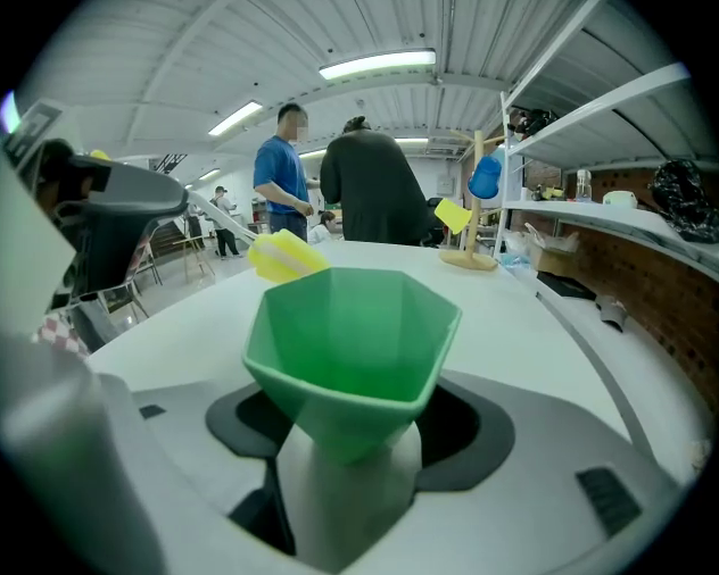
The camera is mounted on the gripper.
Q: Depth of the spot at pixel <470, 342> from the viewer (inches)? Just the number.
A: 6.3
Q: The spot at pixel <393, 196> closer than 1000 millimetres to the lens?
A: Yes
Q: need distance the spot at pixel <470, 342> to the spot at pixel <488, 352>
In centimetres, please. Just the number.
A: 2.2
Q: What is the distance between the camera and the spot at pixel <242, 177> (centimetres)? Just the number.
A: 379.7
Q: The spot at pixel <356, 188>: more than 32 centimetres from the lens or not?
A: Yes
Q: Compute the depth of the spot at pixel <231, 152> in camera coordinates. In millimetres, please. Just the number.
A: 2987
